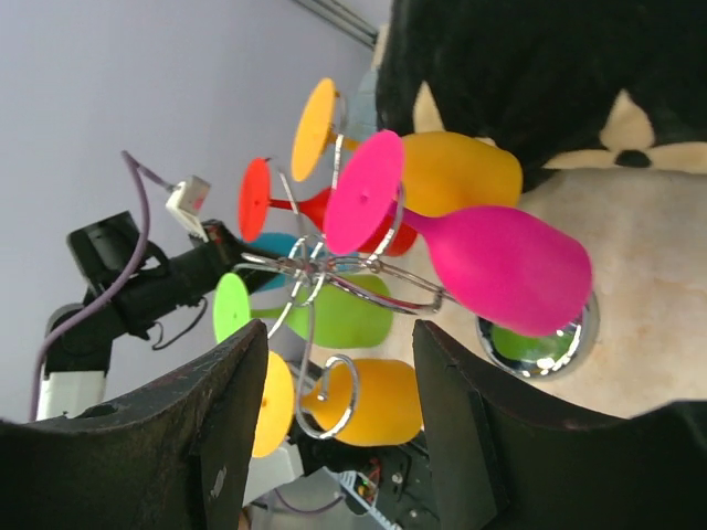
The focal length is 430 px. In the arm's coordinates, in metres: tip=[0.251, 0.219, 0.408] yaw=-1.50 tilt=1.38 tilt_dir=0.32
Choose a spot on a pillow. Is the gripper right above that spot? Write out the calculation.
Pillow: at (568, 83)
Going straight down, the gripper lands at: (693, 395)
Offset right in the image: about 0.017 m (measured in the arm's xy plane; from this camera angle, the point appears left of the landing spot)
Offset up in the image: about 0.236 m
Image right, in the arm's axes = (cos(yaw), sin(yaw)) = (cos(-1.50), sin(-1.50)) = (0.071, -0.997)
Image up, in the arm's axes = (-sin(yaw), cos(yaw)) = (0.997, 0.071)
Move = offset right * image right + offset up * image up = 0.017 * (0.071, -0.997) + 0.236 * (0.997, 0.071) = (0.236, 0.000) m
Goal = tip + move = (0.251, 0.219) + (0.236, 0.000) = (0.487, 0.219) m
Length of the move = sqrt(0.236^2 + 0.000^2) = 0.236 m
Lined up (within 0.02 m)? 0.236 >= 0.02, so no
